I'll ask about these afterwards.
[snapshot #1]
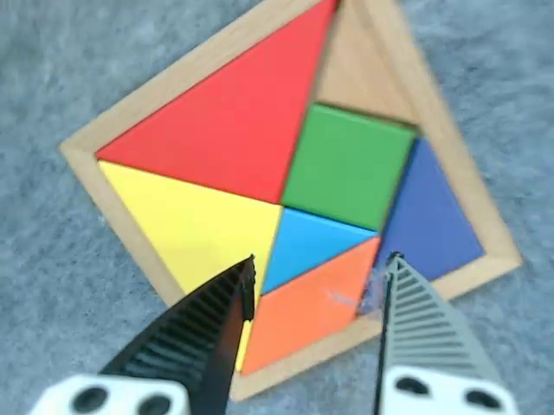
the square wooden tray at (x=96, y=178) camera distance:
14.4cm.
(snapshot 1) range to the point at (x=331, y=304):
14.2cm.
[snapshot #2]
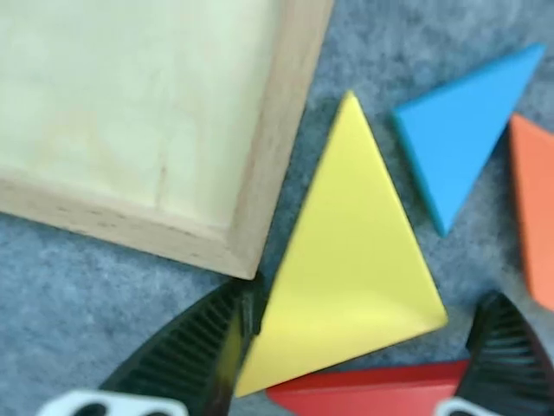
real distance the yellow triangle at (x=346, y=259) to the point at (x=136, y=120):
6.2cm.
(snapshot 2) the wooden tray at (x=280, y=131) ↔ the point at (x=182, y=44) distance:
2.8cm.
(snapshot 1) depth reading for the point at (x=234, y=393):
15.4cm.
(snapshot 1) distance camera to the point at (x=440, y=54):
12.9cm.
